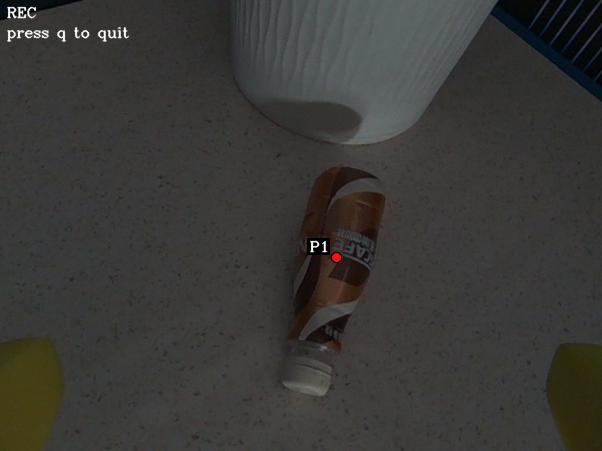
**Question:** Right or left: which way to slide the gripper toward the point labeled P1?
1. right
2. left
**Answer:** 1. right

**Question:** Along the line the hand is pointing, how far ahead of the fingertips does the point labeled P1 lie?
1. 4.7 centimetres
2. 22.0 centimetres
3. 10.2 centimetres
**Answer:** 2. 22.0 centimetres

